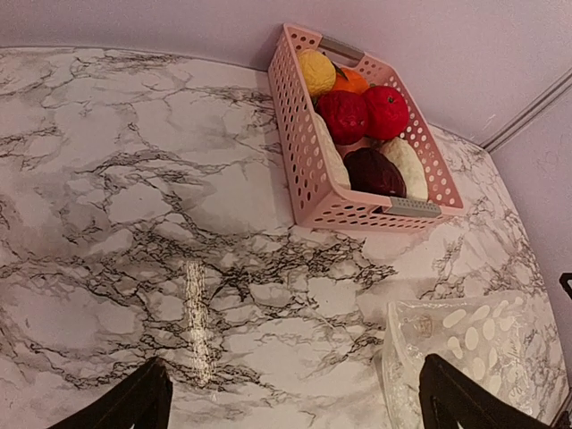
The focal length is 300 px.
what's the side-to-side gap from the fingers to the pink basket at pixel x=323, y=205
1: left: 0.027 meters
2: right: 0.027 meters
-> 2
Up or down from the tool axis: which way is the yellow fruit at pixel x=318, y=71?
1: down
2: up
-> 2
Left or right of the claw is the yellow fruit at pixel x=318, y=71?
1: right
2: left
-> 1
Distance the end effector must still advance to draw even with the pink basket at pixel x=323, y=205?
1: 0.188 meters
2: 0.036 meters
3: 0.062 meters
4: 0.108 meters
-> 1
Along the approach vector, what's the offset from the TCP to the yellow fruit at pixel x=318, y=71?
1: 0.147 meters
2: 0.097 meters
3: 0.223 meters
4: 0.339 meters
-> 4
